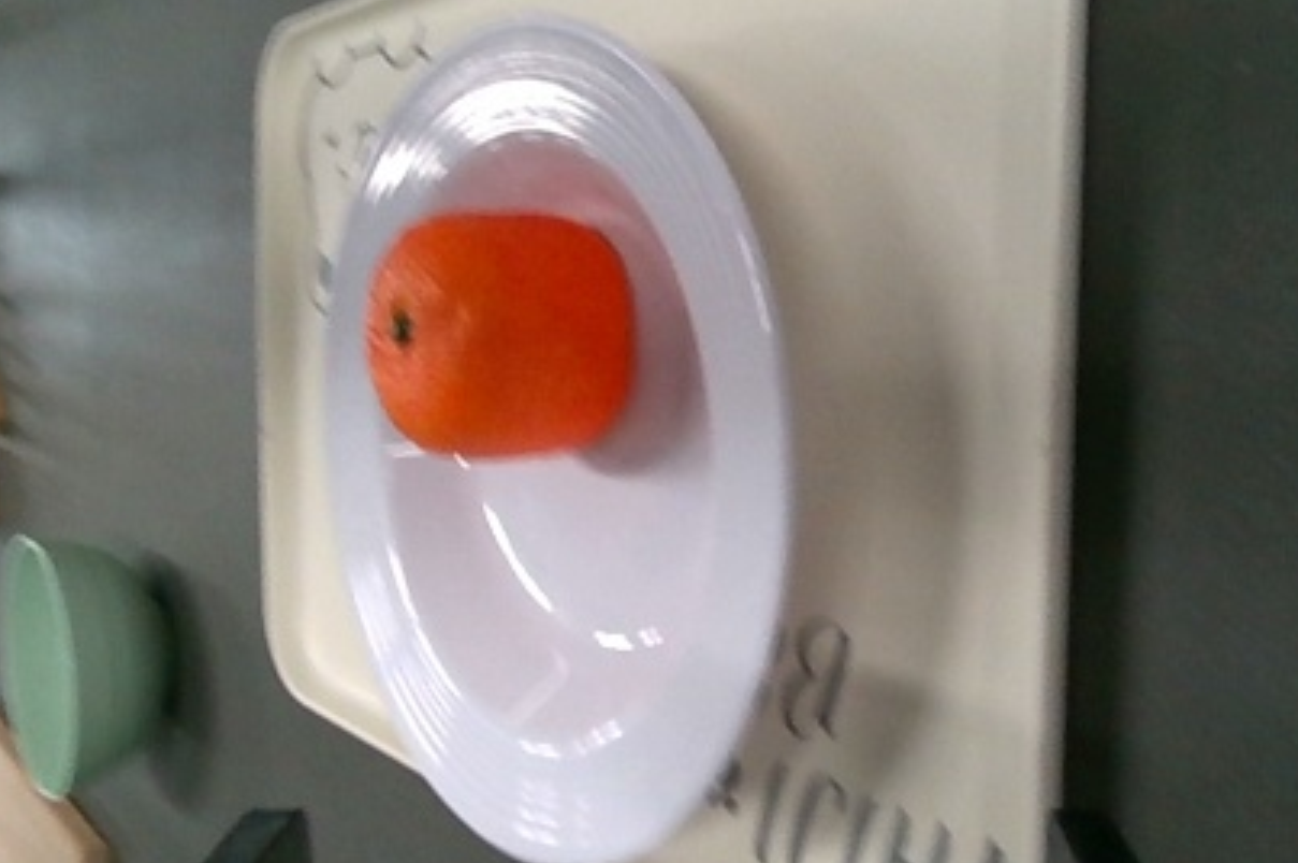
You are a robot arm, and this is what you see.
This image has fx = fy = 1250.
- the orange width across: 6.8 cm
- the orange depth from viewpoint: 30.6 cm
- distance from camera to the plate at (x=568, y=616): 37.8 cm
